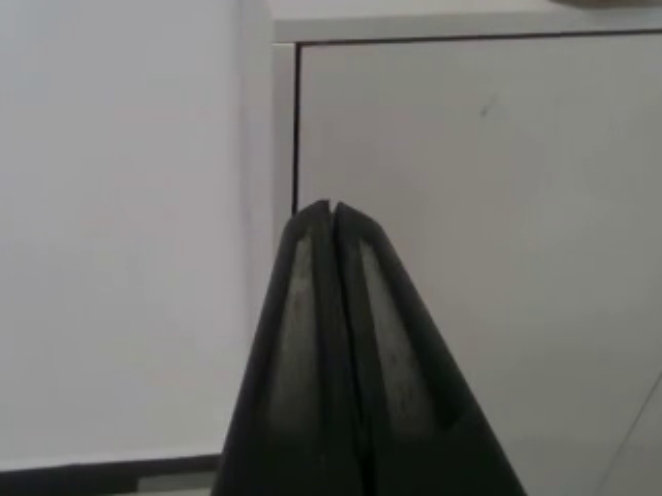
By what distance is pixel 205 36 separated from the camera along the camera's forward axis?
0.53 meters

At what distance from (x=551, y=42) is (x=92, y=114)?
0.39m

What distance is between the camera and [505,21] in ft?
0.90

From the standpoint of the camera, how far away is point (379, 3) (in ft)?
0.88

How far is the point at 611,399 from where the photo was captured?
1.494 feet

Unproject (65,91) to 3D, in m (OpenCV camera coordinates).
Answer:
(-0.217, -0.127, 0.535)

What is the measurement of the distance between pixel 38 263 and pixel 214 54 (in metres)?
0.27

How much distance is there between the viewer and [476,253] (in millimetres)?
351

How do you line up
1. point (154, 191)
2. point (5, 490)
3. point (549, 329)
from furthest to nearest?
1. point (5, 490)
2. point (154, 191)
3. point (549, 329)

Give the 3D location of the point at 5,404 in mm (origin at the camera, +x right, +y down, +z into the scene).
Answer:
(-369, 177, 733)

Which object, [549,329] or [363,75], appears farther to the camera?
[549,329]

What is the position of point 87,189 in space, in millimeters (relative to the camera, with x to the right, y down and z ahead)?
(-218, -53, 589)

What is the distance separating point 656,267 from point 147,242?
16.98 inches

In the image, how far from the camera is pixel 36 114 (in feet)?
1.78

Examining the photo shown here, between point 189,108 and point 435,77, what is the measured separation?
0.32 m

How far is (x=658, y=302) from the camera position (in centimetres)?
40.4

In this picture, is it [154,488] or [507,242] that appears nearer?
[507,242]

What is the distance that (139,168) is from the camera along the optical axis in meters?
0.58

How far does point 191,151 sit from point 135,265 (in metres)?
0.14

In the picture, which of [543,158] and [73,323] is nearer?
[543,158]

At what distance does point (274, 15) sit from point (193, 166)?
351 mm

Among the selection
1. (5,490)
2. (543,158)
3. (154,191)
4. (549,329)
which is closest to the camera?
(543,158)

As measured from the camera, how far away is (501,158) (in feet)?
1.04
